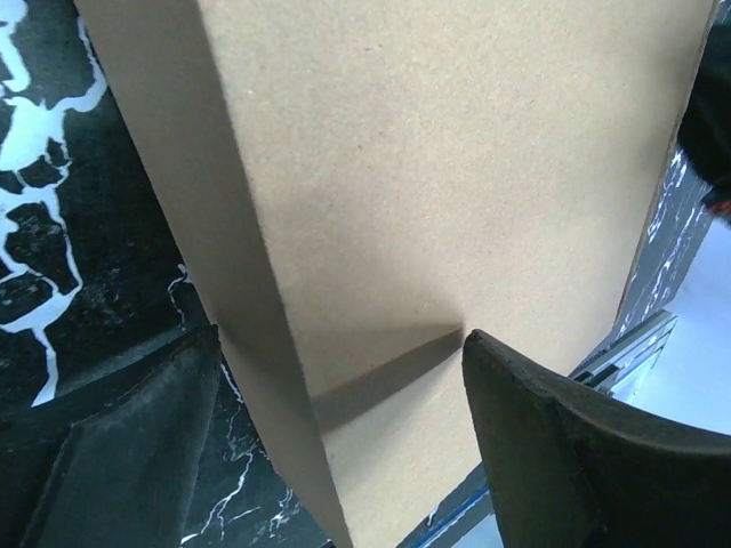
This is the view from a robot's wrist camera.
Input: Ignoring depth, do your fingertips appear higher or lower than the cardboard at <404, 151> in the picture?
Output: In the picture, the fingertips appear lower than the cardboard at <404, 151>.
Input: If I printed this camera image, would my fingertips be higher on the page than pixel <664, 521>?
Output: Yes.
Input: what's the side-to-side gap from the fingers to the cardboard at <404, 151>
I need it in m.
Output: Estimate: 0.014 meters right.
